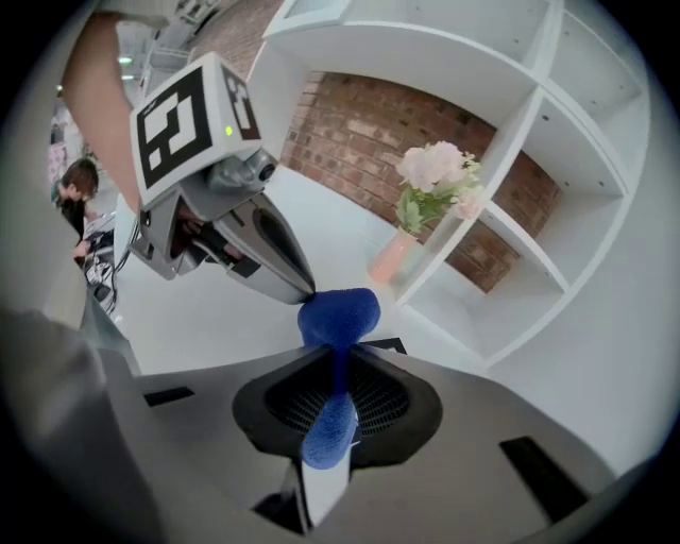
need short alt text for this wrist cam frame Two grippers handling a soft blue item near white shelves
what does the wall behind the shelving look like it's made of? It looks like reddish-brown brick.
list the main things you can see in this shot Two grippers, one with black-and-white markers, a blue cloth-like item, a pink vase of flowers, white shelves, a brick wall and a person in the background.
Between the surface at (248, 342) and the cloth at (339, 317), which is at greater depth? the surface at (248, 342)
